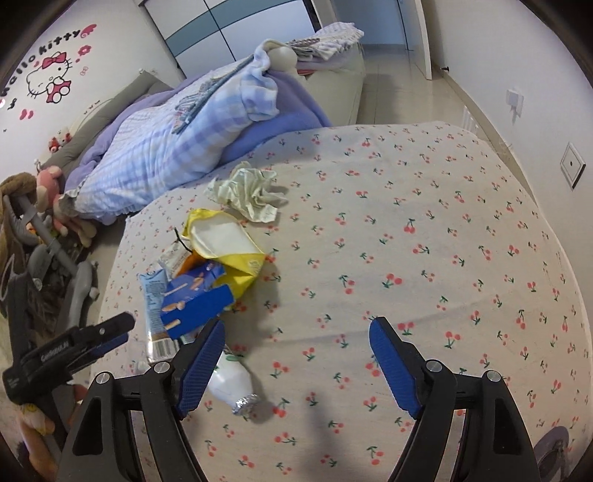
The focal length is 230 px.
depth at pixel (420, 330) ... 166 mm
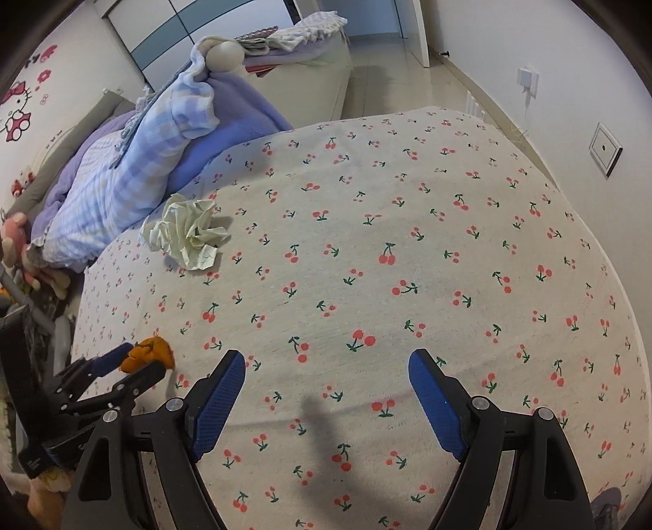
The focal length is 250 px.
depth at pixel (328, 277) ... 185 mm
